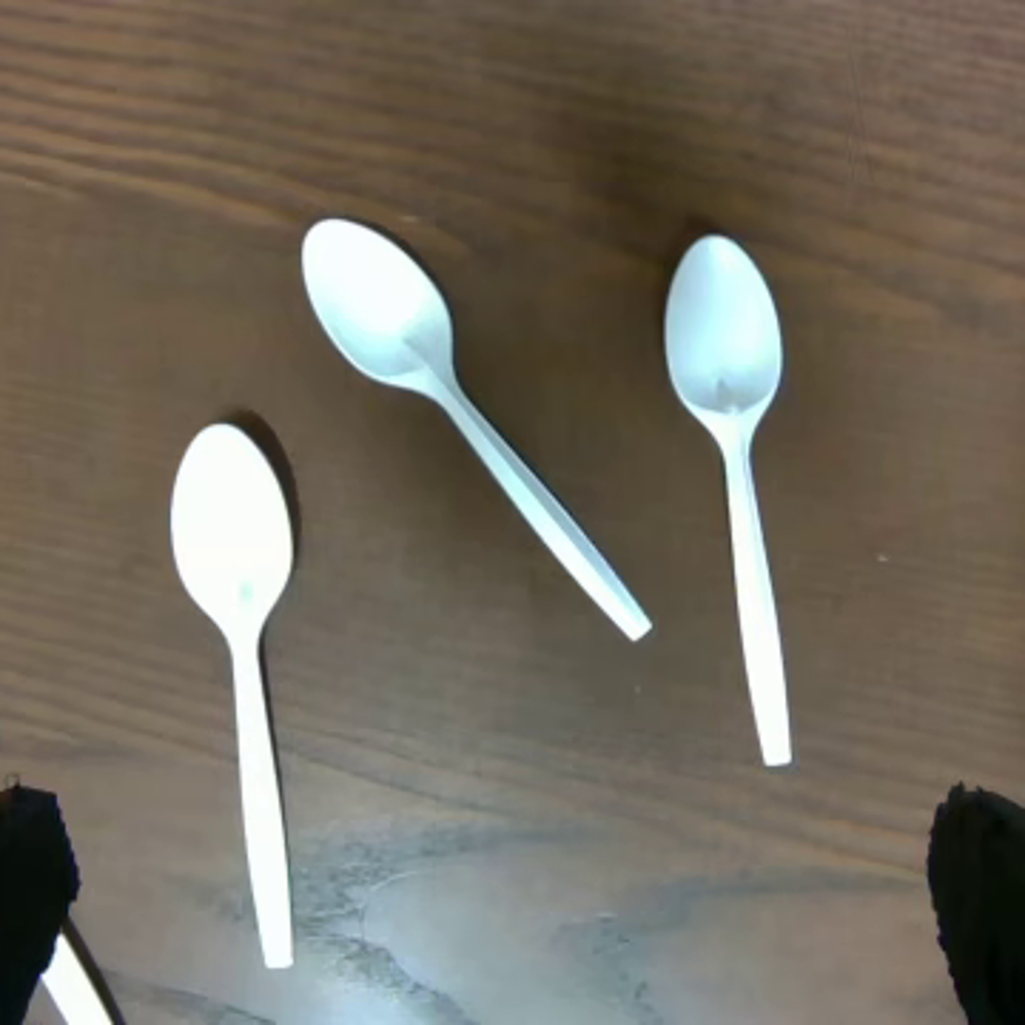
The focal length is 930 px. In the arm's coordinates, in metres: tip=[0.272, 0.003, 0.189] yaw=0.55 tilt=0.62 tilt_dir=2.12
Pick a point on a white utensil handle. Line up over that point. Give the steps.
White utensil handle: at (263, 812)
Spot straight below the gripper: (485, 722)
Offset right in the picture ~ -0.070 m
Offset up in the picture ~ -0.028 m
Picture right, in the arm's axes = (cos(yaw), sin(yaw)) = (cos(0.55), sin(0.55)) = (0.853, 0.523)
Picture up, in the arm's axes = (-sin(yaw), cos(yaw)) = (-0.523, 0.853)
Move = offset right * picture right + offset up * picture up = -0.070 * (0.853, 0.523) + (-0.028) * (-0.523, 0.853) = (-0.045, -0.060) m
Goal = tip + move = (0.272, 0.003) + (-0.045, -0.060) = (0.227, -0.057) m
Distance to move = sqrt((-0.045)**2 + (-0.060)**2) = 0.075 m
Already lined up (within 0.02 m)? 0.075 >= 0.02, so no
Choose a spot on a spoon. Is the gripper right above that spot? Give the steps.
Spoon: at (377, 300)
Spot straight below the gripper: (485, 722)
Offset right in the picture ~ -0.038 m
Offset up in the picture ~ 0.136 m
Picture right, in the arm's axes = (cos(yaw), sin(yaw)) = (cos(0.55), sin(0.55)) = (0.853, 0.523)
Picture up, in the arm's axes = (-sin(yaw), cos(yaw)) = (-0.523, 0.853)
Move = offset right * picture right + offset up * picture up = -0.038 * (0.853, 0.523) + 0.136 * (-0.523, 0.853) = (-0.104, 0.096) m
Goal = tip + move = (0.272, 0.003) + (-0.104, 0.096) = (0.168, 0.099) m
Distance to move = sqrt((-0.104)**2 + 0.096**2) = 0.142 m
Lined up (within 0.02 m)? 0.142 >= 0.02, so no
